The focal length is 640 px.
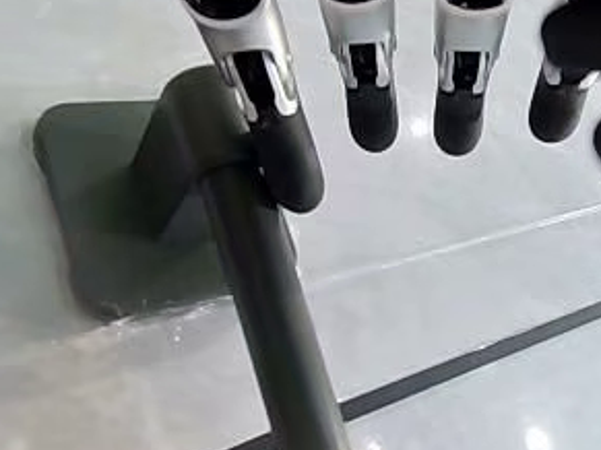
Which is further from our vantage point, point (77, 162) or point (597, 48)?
point (77, 162)

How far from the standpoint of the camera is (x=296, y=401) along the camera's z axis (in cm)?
15.6

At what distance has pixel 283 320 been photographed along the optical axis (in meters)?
0.16

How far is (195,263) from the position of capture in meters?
0.21

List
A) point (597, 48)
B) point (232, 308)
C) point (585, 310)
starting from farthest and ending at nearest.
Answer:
1. point (585, 310)
2. point (232, 308)
3. point (597, 48)

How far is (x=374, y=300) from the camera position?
23.6cm

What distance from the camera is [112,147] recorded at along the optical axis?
0.21 m

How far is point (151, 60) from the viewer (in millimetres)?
229

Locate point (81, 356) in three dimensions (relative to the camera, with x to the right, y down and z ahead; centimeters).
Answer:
(-5.8, 3.6, 19.2)

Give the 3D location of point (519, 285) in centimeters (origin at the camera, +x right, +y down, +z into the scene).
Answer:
(9.4, 2.7, 26.7)

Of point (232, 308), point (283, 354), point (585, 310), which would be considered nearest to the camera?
point (283, 354)

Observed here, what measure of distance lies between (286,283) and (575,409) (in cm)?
16.9

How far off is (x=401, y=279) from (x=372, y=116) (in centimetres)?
9.6

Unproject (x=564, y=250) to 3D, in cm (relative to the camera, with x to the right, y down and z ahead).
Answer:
(12.3, 1.2, 28.5)

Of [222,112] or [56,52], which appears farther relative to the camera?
[56,52]

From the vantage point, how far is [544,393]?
256 mm

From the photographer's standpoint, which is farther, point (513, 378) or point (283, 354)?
point (513, 378)

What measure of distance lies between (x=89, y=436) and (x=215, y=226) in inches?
2.76

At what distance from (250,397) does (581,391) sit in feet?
0.49

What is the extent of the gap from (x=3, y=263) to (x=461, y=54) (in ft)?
0.44

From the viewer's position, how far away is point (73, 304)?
0.20 meters

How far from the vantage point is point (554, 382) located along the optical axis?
10.20 inches

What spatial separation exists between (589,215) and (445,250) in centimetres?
9.6
